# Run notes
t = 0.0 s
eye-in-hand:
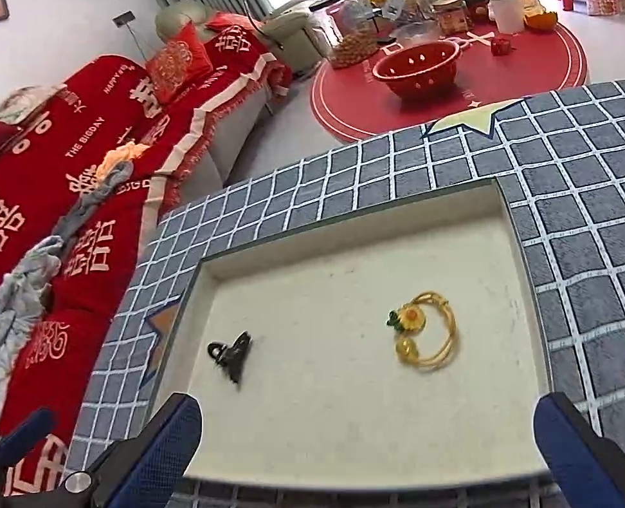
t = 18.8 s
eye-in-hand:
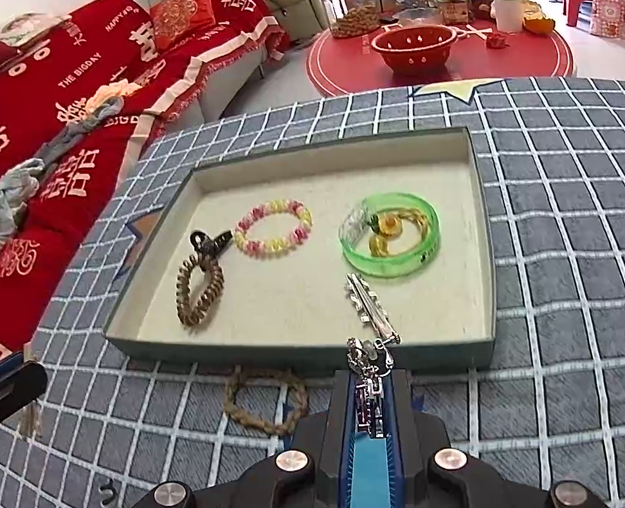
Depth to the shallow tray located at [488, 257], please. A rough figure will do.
About 23 centimetres from the camera.
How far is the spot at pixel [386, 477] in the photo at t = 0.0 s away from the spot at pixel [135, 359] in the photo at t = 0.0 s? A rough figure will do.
Best guess: 32 centimetres.
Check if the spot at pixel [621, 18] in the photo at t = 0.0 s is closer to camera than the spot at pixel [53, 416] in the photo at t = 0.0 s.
No
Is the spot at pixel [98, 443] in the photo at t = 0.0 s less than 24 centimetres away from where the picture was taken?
No
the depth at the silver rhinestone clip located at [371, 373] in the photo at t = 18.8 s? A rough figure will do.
Looks like 12 centimetres.
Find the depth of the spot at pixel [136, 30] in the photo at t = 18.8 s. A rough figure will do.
Maybe 184 centimetres.
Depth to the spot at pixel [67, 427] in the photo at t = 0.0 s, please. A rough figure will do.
Maybe 72 centimetres.
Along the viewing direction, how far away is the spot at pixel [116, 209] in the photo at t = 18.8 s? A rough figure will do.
Estimated at 50 centimetres.
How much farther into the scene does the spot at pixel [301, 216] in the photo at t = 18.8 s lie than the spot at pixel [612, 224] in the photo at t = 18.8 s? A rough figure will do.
Depth difference is 10 centimetres.
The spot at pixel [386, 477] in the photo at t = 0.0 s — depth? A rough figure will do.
20 centimetres, roughly.
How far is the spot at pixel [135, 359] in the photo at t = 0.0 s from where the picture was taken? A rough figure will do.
Around 41 centimetres.
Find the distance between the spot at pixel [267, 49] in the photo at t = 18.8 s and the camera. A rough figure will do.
215 centimetres, roughly.
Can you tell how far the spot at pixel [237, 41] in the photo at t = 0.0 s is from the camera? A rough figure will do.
It's 193 centimetres away.
